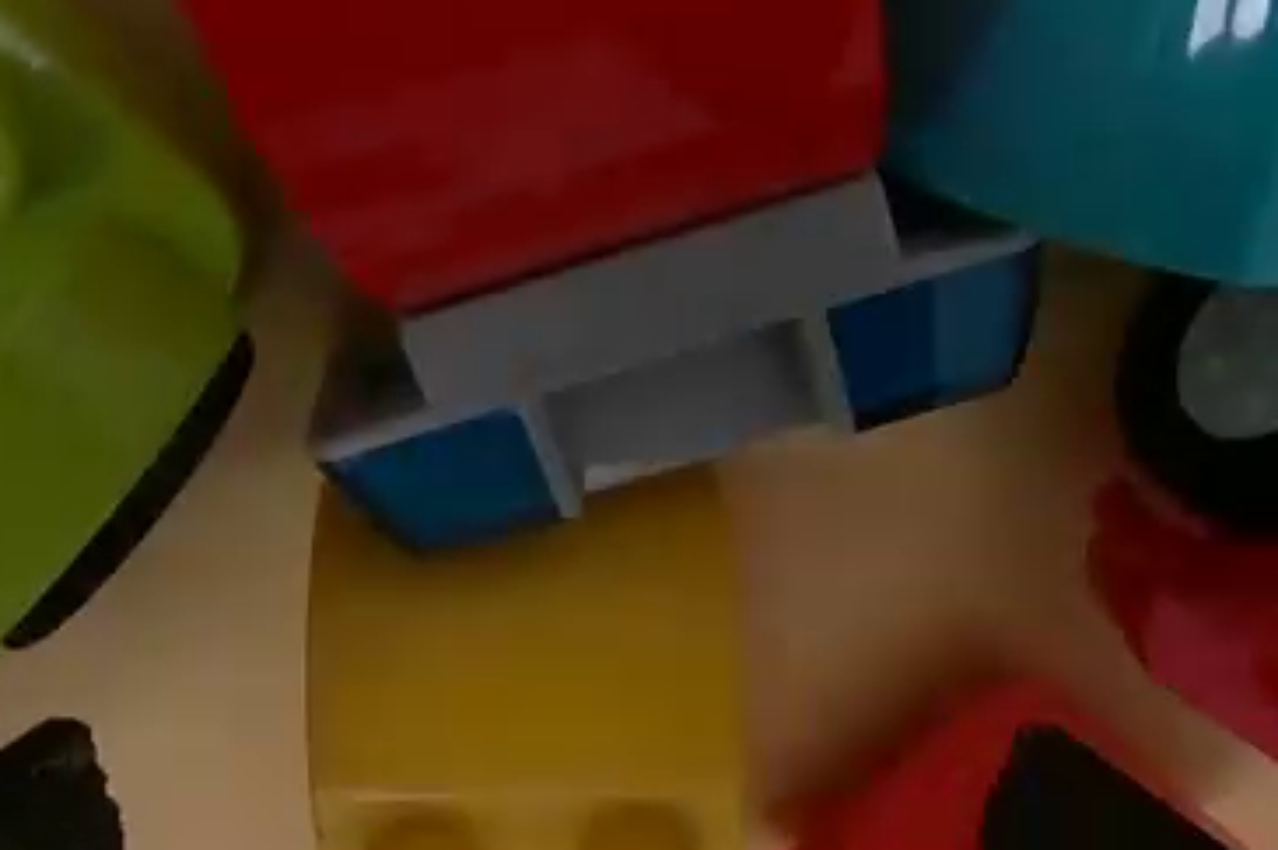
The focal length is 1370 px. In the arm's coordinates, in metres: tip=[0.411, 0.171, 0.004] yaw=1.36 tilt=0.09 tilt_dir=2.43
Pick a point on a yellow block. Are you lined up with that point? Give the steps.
Yellow block: pixel (526, 697)
Going straight down, the gripper lands at: (544, 802)
Error right in the image: about -0.001 m
Error up in the image: about 0.007 m
Image right, in the arm's axes = (cos(yaw), sin(yaw)) = (cos(1.36), sin(1.36)) = (0.209, 0.978)
Image up, in the arm's axes = (-sin(yaw), cos(yaw)) = (-0.978, 0.209)
Move = error right * image right + error up * image up = -0.001 * (0.209, 0.978) + 0.007 * (-0.978, 0.209) = (-0.007, 0.000) m
Target = tip + move = (0.411, 0.171) + (-0.007, 0.000) = (0.404, 0.171) m
Length of the move = sqrt((-0.007)^2 + 0.000^2) = 0.007 m
Lined up (within 0.02 m)? 0.007 < 0.02, so yes
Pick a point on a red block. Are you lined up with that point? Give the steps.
Red block: pixel (533, 12)
Going straight down, the gripper lands at: (544, 802)
Error right in the image: about -0.001 m
Error up in the image: about 0.056 m
Image right, in the arm's axes = (cos(yaw), sin(yaw)) = (cos(1.36), sin(1.36)) = (0.209, 0.978)
Image up, in the arm's axes = (-sin(yaw), cos(yaw)) = (-0.978, 0.209)
Move = error right * image right + error up * image up = -0.001 * (0.209, 0.978) + 0.056 * (-0.978, 0.209) = (-0.055, 0.011) m
Target = tip + move = (0.411, 0.171) + (-0.055, 0.011) = (0.356, 0.182) m
Length of the move = sqrt((-0.055)^2 + 0.011^2) = 0.056 m
Lined up (within 0.02 m)? 0.056 >= 0.02, so no
